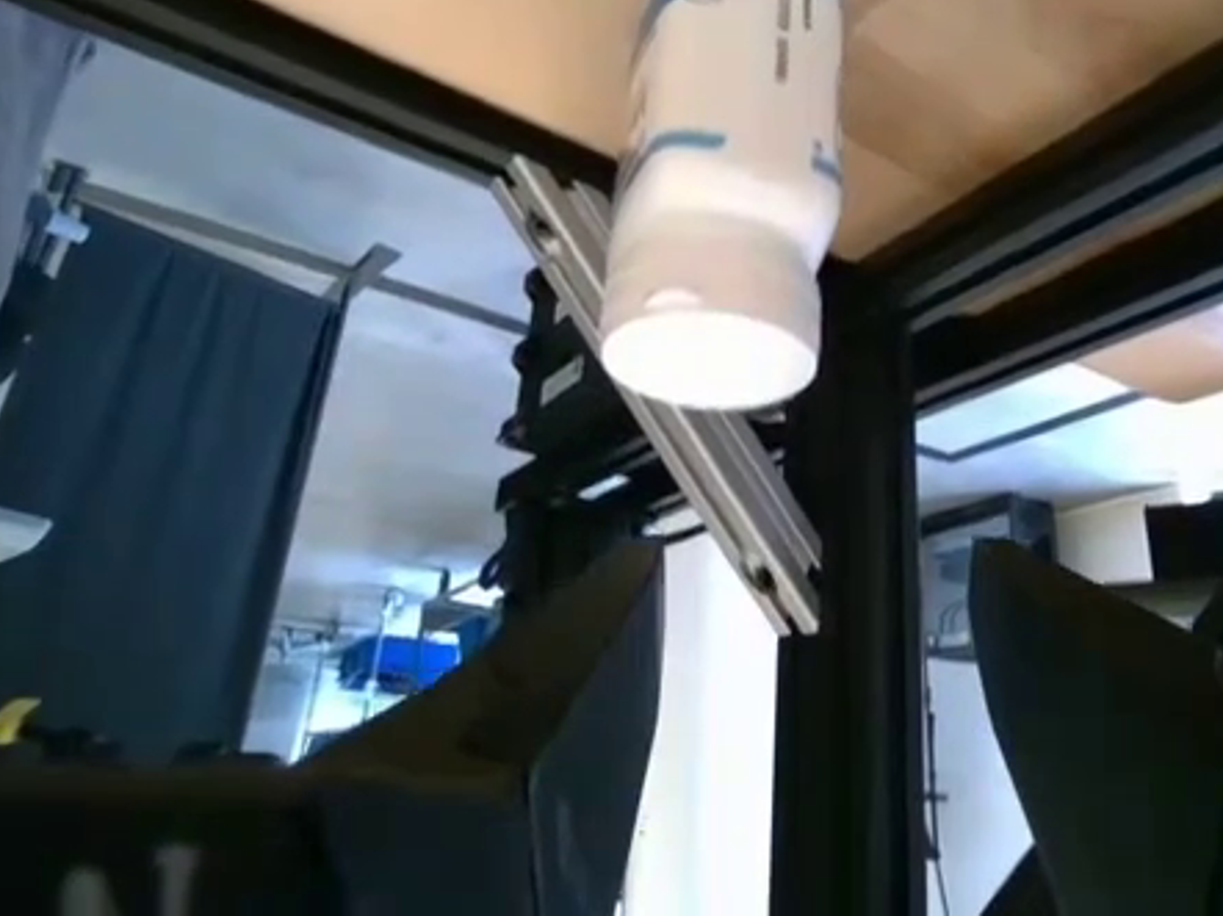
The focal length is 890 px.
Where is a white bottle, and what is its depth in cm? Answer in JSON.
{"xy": [729, 192], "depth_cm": 14.9}
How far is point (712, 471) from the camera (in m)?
0.23
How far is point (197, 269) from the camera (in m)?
1.66
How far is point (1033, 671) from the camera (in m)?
0.09
